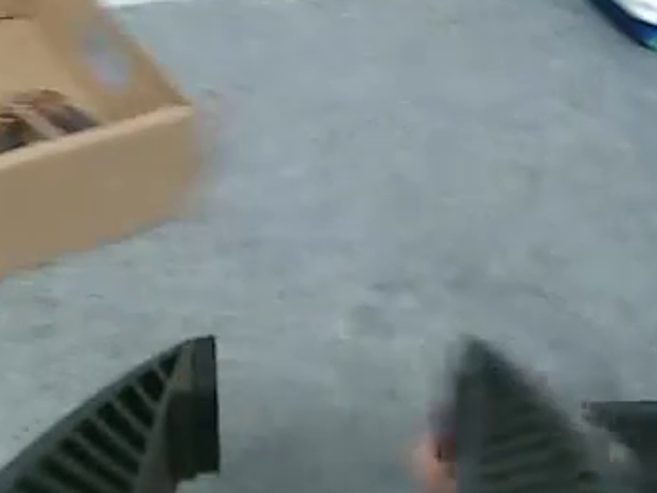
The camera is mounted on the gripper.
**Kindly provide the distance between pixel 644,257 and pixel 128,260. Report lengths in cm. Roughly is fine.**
My estimate is 27 cm.

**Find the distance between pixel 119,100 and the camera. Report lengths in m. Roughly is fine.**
Its depth is about 0.43 m.

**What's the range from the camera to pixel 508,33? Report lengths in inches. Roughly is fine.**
It's about 24 in away.

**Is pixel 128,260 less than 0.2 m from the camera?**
nope

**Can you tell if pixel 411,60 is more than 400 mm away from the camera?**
yep

